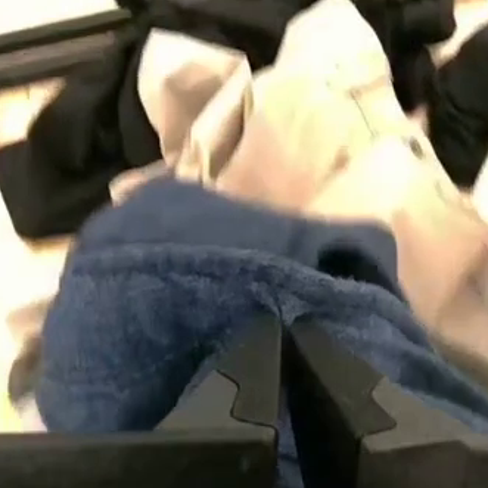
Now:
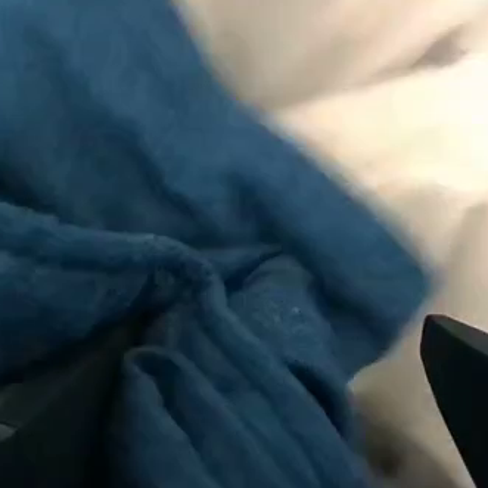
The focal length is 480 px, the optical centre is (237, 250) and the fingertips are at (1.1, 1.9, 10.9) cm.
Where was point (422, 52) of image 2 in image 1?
[333, 163]
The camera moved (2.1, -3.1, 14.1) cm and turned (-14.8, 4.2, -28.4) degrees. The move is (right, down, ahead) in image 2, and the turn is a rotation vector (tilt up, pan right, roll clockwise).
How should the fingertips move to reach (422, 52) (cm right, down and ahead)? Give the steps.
In image 1: (333, 163)
Lens distortion: small
With the camera's turn undone = (333, 163) rotated by (14.8, -4.2, 28.4) degrees = (366, 86)
Parallax in x = 366 - 422 = -56 px
Pixels from centre = 366 - 237 = 129 px
Depth = (focal length * move right - pixels from centre * move ahead) / parallax = (480 * 2.1 - 129 * 14.1) / (-56) = (1008 - 1818.9) / (-56) = -810.9 / (-56) = 14.5 cm
Right of the camera = (x - centre x) * depth / focal length = (422 - 237) * 14.5 / 480 = 5.6 cm
Down from the camera = (y - centre y) * depth / focal length = (52 - 250) * 14.5 / 480 = -6.0 cm
Offset = (right, down, depth) - fingertips = (5.6, -6.0, 14.5) - (1.1, 1.9, 10.9) = (4.5, -7.9, 3.6) cm
Would closing now pinch that exact spot? no
